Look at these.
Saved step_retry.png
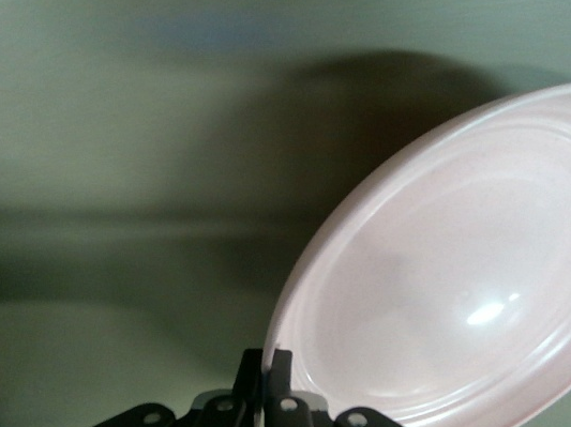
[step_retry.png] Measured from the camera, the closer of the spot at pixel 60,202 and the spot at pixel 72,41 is the spot at pixel 72,41.
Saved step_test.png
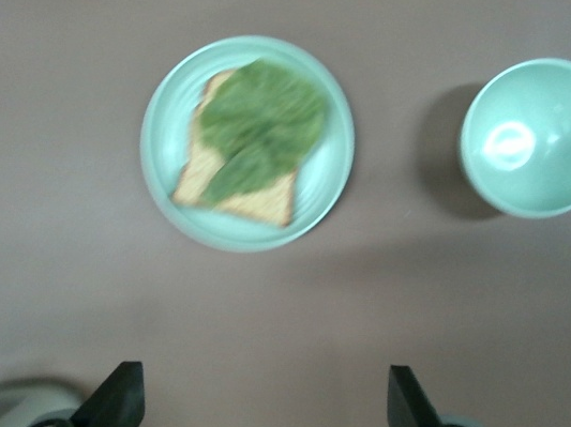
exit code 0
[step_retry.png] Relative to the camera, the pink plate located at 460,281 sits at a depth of 6.9 inches.
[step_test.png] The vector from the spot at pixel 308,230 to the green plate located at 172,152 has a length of 6.2 inches.
